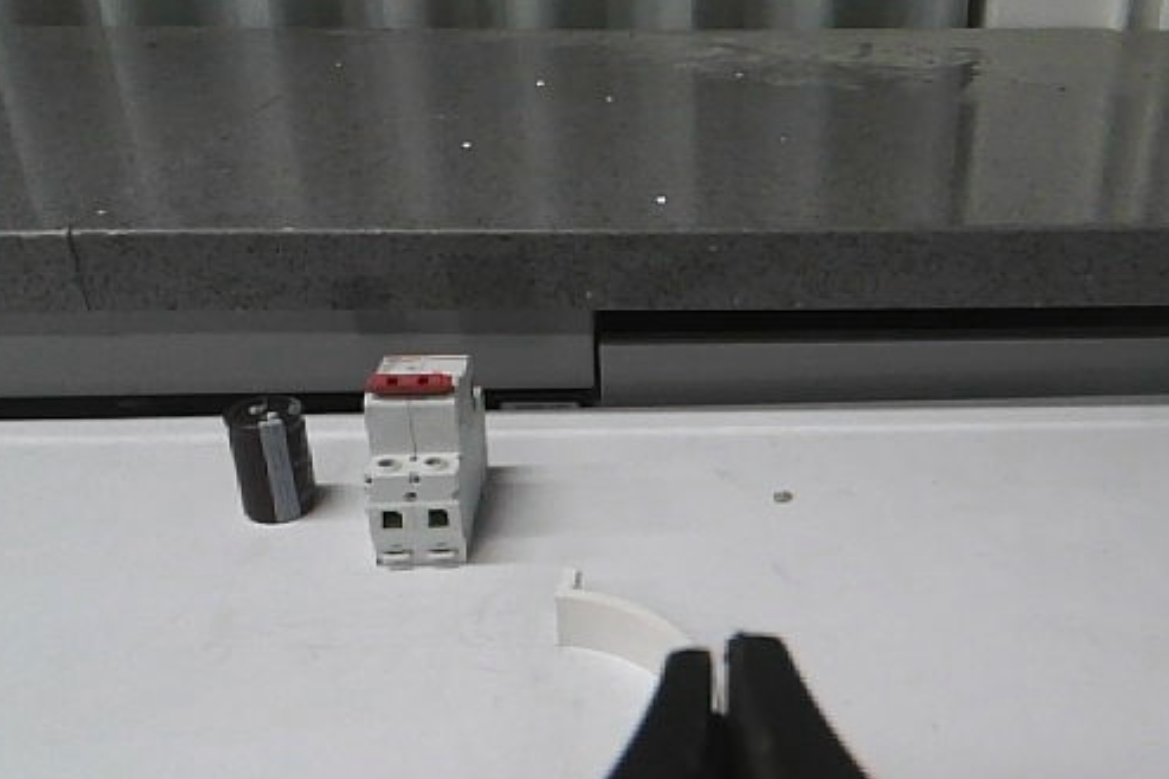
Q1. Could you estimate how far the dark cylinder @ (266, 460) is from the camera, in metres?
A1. about 0.469 m

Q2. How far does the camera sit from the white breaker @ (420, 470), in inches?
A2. about 17.2 in

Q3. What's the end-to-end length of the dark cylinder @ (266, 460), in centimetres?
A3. about 5.1 cm

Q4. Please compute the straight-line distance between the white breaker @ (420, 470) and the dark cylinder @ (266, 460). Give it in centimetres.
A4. about 7.8 cm

